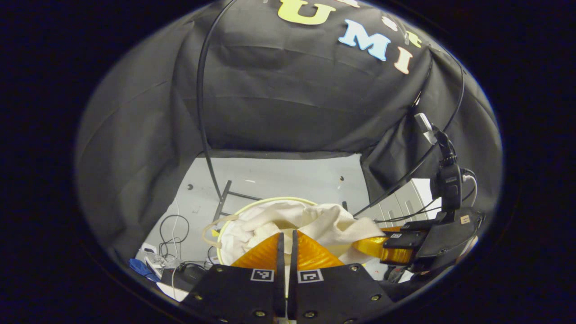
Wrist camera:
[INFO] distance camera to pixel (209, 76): 61.5 centimeters
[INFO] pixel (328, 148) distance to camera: 126.9 centimeters
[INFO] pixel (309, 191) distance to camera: 115.7 centimeters
